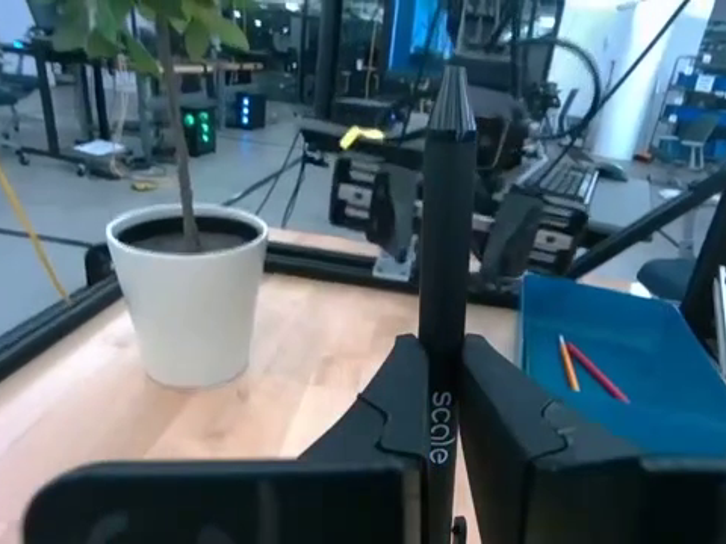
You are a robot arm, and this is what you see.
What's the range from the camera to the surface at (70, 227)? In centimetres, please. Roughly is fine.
301 centimetres
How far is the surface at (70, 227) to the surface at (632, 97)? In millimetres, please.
4891 millimetres
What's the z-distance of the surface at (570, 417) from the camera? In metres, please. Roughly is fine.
0.07 metres
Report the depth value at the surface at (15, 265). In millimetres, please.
2505 millimetres
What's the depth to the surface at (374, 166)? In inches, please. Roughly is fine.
13 inches
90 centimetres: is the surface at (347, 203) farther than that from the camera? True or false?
False
